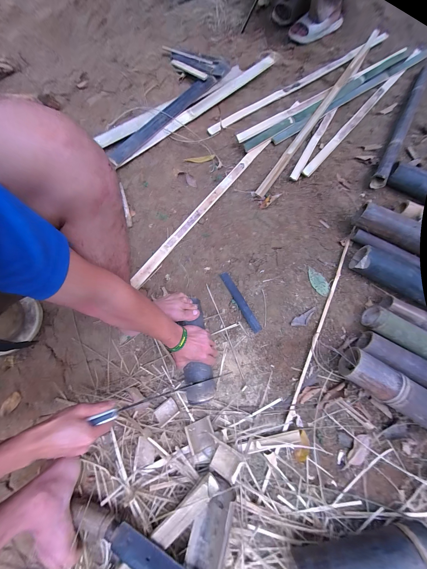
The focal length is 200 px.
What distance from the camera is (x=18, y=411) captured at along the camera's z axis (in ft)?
1.770

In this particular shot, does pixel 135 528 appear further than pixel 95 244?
Yes

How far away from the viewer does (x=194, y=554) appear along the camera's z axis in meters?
0.441

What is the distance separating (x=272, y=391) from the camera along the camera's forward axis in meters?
0.562

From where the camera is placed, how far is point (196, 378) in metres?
0.507

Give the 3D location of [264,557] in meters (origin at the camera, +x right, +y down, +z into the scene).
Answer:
(0.116, 0.624, 0.456)

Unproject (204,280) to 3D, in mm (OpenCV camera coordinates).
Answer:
(-31, -13, 659)

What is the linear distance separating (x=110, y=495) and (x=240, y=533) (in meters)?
0.316

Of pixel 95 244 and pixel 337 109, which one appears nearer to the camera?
pixel 95 244

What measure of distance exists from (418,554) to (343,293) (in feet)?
1.872

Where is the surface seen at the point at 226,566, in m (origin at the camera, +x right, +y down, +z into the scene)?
(0.029, 0.611, 0.433)

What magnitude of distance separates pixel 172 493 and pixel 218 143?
42.90 inches

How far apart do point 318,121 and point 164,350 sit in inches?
40.26

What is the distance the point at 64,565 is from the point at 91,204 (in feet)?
2.383

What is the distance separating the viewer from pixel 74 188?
0.223 meters

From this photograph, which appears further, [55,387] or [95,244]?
[55,387]

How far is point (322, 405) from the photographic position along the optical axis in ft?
1.774

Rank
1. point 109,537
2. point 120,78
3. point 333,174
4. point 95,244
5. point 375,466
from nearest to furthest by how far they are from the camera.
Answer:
point 95,244 < point 109,537 < point 375,466 < point 333,174 < point 120,78

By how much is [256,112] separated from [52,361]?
1151mm

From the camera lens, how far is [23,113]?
18.8cm

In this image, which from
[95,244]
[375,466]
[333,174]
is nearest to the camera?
[95,244]

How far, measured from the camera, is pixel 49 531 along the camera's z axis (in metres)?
0.420

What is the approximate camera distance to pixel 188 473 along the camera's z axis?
1.633 ft
